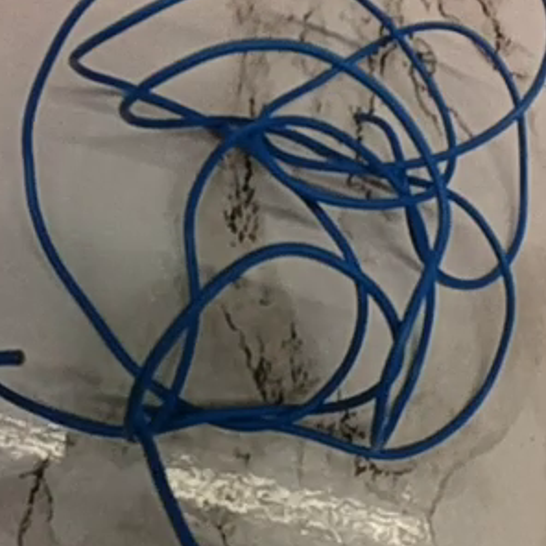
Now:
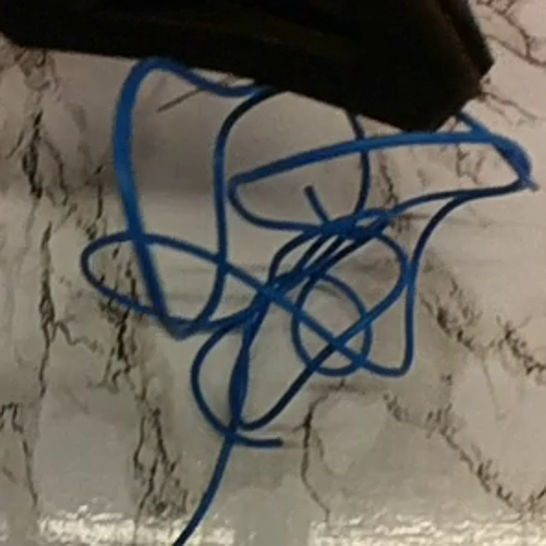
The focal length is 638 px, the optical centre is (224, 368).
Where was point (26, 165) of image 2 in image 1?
out of view
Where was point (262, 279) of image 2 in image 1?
moved
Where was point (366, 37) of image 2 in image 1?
moved
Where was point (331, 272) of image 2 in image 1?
moved
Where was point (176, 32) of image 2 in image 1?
moved
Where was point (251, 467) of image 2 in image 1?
out of view
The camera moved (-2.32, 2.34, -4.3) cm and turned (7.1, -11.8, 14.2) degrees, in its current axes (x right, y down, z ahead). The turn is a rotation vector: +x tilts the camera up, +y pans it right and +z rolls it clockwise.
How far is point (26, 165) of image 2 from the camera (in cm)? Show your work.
Match in image 1: out of view, so can't triangulate
Depth: about 17.6 cm
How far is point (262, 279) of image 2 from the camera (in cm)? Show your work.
Match in image 1: it moved, so can't triangulate
Depth: about 16.2 cm
